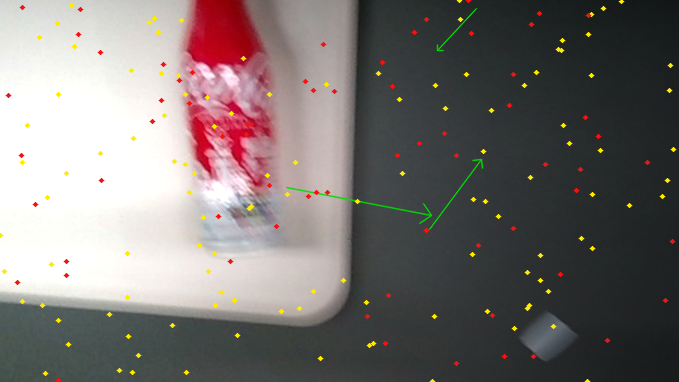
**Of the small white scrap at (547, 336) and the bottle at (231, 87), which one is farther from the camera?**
The small white scrap

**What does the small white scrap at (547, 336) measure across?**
3.0 cm

